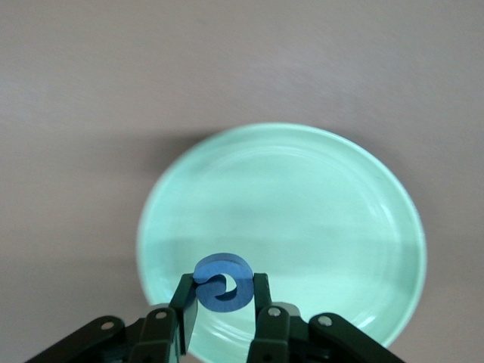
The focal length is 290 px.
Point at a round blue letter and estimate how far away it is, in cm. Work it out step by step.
Position in the image: (223, 282)
Edge pixels: (223, 253), (223, 312)
Size in pixels = 312 - 253 = 59 px
Physical size: about 3.1 cm
Depth = focal length * physical size / size in pixels = 290 * 3.1 / 59 = 15.2 cm
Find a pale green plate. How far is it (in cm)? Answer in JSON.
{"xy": [302, 197], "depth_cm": 21.3}
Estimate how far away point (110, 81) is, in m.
0.214
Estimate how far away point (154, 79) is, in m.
0.210
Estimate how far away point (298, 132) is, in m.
0.187
